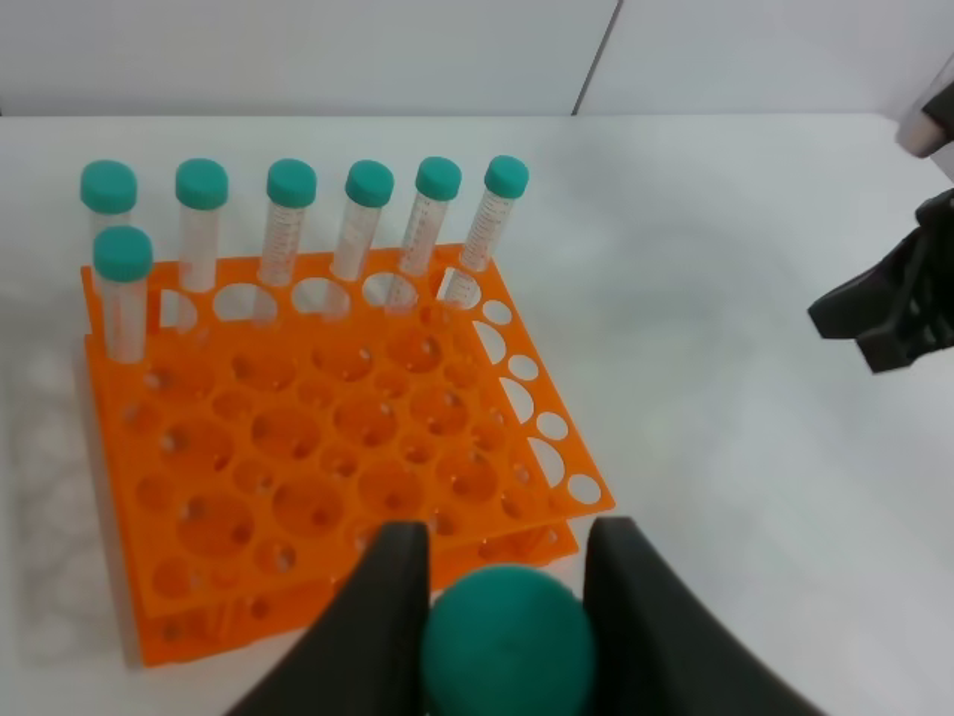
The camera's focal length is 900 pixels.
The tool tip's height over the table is twenty-seven centimetres.
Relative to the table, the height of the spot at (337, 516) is five centimetres.
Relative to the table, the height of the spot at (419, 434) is five centimetres.
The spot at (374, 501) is five centimetres above the table.
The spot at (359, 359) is four centimetres above the table.
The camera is thirty-eight centimetres above the table.
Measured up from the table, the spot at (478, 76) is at three centimetres.
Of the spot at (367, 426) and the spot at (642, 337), the spot at (367, 426) is higher.
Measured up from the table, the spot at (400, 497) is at five centimetres.
